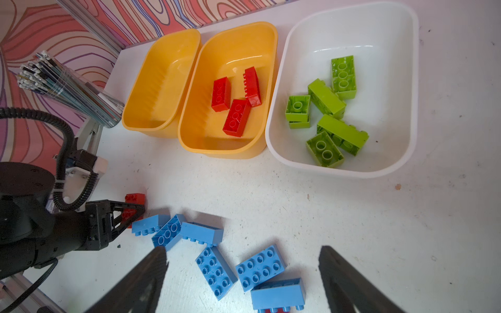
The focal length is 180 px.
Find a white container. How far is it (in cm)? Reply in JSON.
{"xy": [373, 30], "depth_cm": 27.6}
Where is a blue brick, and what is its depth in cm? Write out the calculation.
Location: (265, 265)
Opposite edges: (239, 279), (281, 256)
Apparent size = √((281 - 239)² + (279 - 256)²) = 48 px
Physical size ≈ 6.6 cm
Distance from the camera = focal length · physical size / apparent size = 180 · 6.6 / 48 = 24.8 cm
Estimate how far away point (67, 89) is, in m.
0.405
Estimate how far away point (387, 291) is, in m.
0.201
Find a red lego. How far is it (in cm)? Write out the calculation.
Location: (239, 112)
Opposite edges: (231, 135), (243, 99)
Apparent size = √((243 - 231)² + (135 - 99)²) = 38 px
Physical size ≈ 6.9 cm
Distance from the camera = focal length · physical size / apparent size = 180 · 6.9 / 38 = 32.7 cm
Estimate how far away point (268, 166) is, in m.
0.301
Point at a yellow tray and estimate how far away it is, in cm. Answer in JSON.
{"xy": [240, 48], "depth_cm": 37.4}
